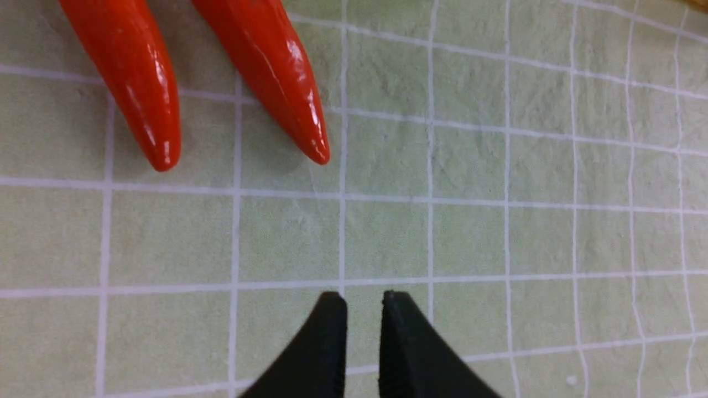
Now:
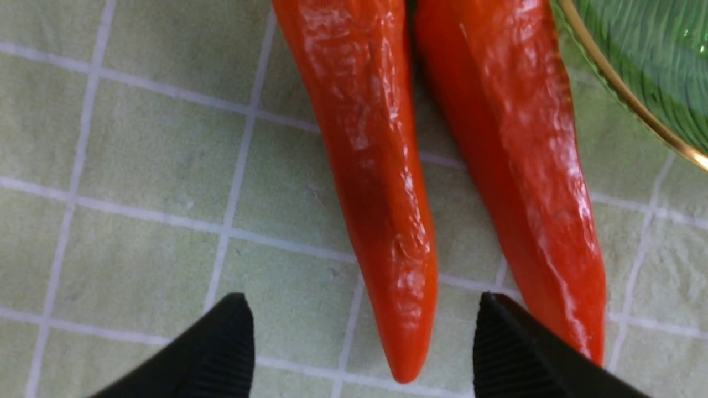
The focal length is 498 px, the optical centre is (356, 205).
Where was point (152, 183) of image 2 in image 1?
out of view
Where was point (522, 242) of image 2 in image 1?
[236, 36]
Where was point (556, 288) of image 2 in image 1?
[270, 68]
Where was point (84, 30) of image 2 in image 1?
out of view
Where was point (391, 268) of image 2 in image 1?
[122, 56]
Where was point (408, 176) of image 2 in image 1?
out of view
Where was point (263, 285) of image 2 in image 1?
[11, 111]
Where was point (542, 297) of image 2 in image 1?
[265, 83]
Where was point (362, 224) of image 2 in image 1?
[86, 21]
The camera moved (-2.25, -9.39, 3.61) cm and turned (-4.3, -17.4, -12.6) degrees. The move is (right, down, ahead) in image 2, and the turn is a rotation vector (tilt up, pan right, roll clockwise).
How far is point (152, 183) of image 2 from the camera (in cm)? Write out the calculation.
Match in image 1: out of view, so can't triangulate
Depth by eye ≈ 15.9 cm
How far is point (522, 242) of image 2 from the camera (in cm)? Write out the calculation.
Match in image 1: (236, 36)
Lens distortion: small
Without the rotation = (236, 36) rotated by (4.3, 17.4, 12.6) degrees = (431, -10)
Disparity in y = -10 - 242 = -252 px
Pixels from centre = -10 - 205 = -215 px
Depth = (focal length · move down - pixels from centre · move ahead) / disparity = (498 · (-9.39) - (-215) · 3.61) / (-252) = (-4676.22 - (-776.15)) / (-252) = -3900.07 / (-252) = 15.5 cm
